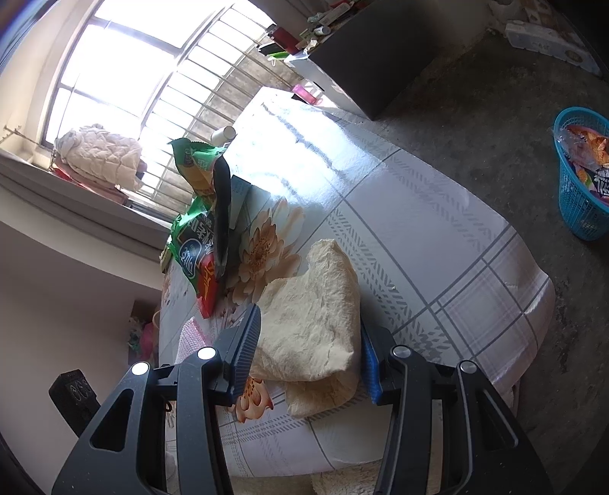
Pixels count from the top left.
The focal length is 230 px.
Can you measure the surface at (x=110, y=274) to the surface at (x=419, y=212)?
=> 1.437m
Can you measure the surface at (x=334, y=213) to the surface at (x=341, y=424)?
=> 0.142m
Can you measure the surface at (x=195, y=79) to the surface at (x=163, y=104)?
=> 0.369m
distance from camera to the surface at (x=127, y=219)?
=> 1.088m
